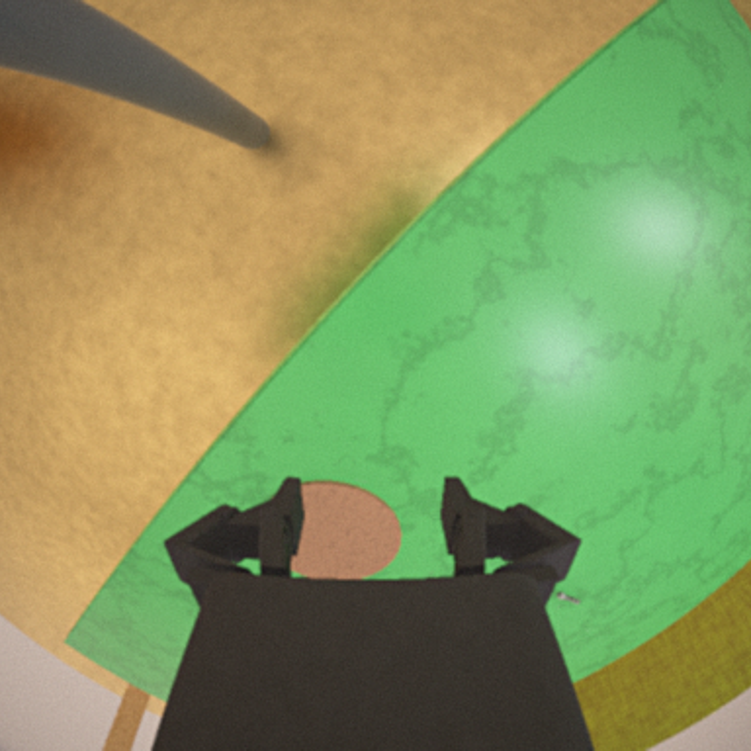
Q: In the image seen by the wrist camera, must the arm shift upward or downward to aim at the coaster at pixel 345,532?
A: down
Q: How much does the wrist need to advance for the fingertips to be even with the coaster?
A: around 96 mm
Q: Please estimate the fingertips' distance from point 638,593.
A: around 390 mm
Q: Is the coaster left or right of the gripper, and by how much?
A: left by 18 mm
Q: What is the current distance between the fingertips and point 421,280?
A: around 117 mm
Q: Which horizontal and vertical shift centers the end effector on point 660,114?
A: right by 169 mm / up by 177 mm
